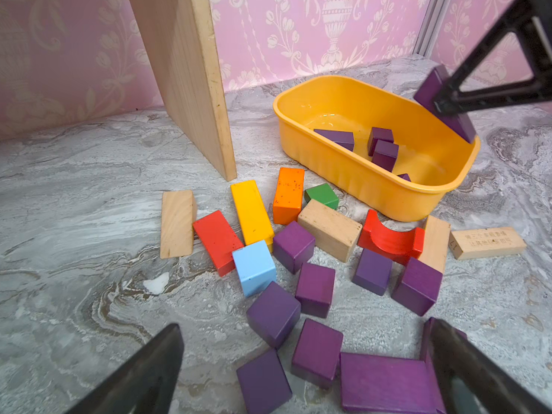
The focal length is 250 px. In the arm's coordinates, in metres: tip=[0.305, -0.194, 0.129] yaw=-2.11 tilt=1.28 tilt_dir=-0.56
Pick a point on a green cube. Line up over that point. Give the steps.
Green cube: pixel (321, 193)
Going straight down, the gripper lands at: (293, 395)
Gap right in the picture ≈ 0.025 m
Gap up in the picture ≈ 0.177 m
Picture right, in the arm's axes = (cos(yaw), sin(yaw)) = (cos(-2.11), sin(-2.11)) = (-0.513, -0.858)
Picture up, in the arm's axes = (-sin(yaw), cos(yaw)) = (0.858, -0.513)
Move = gap right * picture right + gap up * picture up = 0.025 * (-0.513, -0.858) + 0.177 * (0.858, -0.513) = (0.139, -0.112) m
Goal = tip + move = (0.305, -0.194) + (0.139, -0.112) = (0.444, -0.306) m
Distance to move = sqrt(0.139^2 + (-0.112)^2) = 0.179 m
Already lined up (within 0.02 m)? 0.179 >= 0.02, so no
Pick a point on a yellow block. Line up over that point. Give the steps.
Yellow block: pixel (256, 227)
Going straight down, the gripper lands at: (293, 395)
Gap right in the picture ≈ -0.043 m
Gap up in the picture ≈ 0.127 m
Picture right, in the arm's axes = (cos(yaw), sin(yaw)) = (cos(-2.11), sin(-2.11)) = (-0.513, -0.858)
Picture up, in the arm's axes = (-sin(yaw), cos(yaw)) = (0.858, -0.513)
Move = gap right * picture right + gap up * picture up = -0.043 * (-0.513, -0.858) + 0.127 * (0.858, -0.513) = (0.131, -0.028) m
Goal = tip + move = (0.305, -0.194) + (0.131, -0.028) = (0.436, -0.222) m
Distance to move = sqrt(0.131^2 + (-0.028)^2) = 0.134 m
Already lined up (within 0.02 m)? 0.134 >= 0.02, so no
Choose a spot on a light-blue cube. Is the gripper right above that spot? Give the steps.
Light-blue cube: pixel (254, 262)
Going straight down, the gripper lands at: (293, 395)
Gap right in the picture ≈ -0.038 m
Gap up in the picture ≈ 0.082 m
Picture right, in the arm's axes = (cos(yaw), sin(yaw)) = (cos(-2.11), sin(-2.11)) = (-0.513, -0.858)
Picture up, in the arm's axes = (-sin(yaw), cos(yaw)) = (0.858, -0.513)
Move = gap right * picture right + gap up * picture up = -0.038 * (-0.513, -0.858) + 0.082 * (0.858, -0.513) = (0.090, -0.009) m
Goal = tip + move = (0.305, -0.194) + (0.090, -0.009) = (0.395, -0.203) m
Distance to move = sqrt(0.090^2 + (-0.009)^2) = 0.090 m
Lined up (within 0.02 m)? 0.090 >= 0.02, so no
